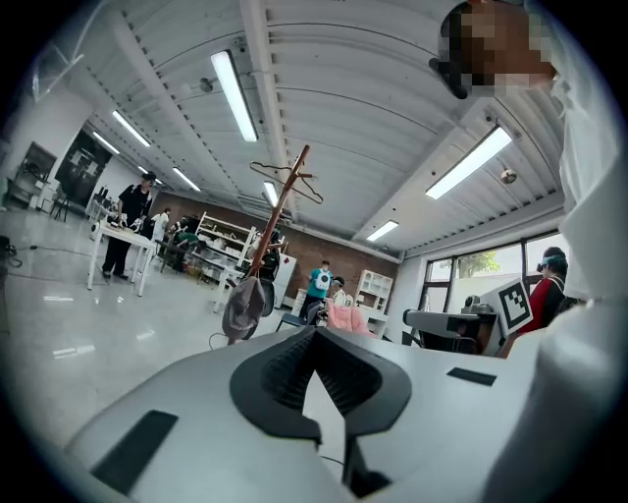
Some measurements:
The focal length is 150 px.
nearer the camera? the spot at pixel (391, 317) or the coat rack at (281, 208)
Reply in plain English.
=> The coat rack at (281, 208) sits closer.
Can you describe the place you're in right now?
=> I'm in a large indoor workspace with a white ribbed ceiling, long strip lights and a shiny pale floor. Several people are standing or working around tables and shelves, and there are windows on the right. A wooden stand with hangers rises just beyond my black gripper jaws.
Give me the depth of the spot at pixel (342, 273). Reply in plain English.
=> Roughly 455 cm.
Depth check: is the spot at pixel (312, 245) in front of the spot at pixel (225, 158) from the camera's point of view?
=> No
From the camera, how far is the cap at (245, 307)? Reply in plain English.
=> That's 50 cm.
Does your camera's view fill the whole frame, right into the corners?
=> No, the corners are black because the wide lens gives a rounded view.
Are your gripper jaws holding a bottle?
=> No, there is no bottle between my jaws.
